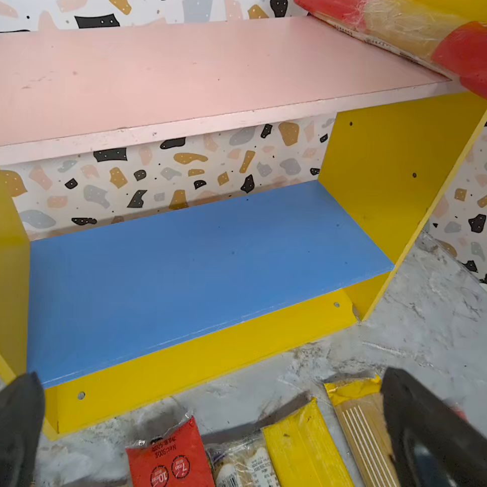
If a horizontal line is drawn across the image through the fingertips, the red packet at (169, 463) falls below it.
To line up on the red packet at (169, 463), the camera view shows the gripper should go down.
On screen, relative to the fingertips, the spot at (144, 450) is lower.
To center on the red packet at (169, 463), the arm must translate left.
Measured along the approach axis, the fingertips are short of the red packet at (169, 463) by 158 millimetres.
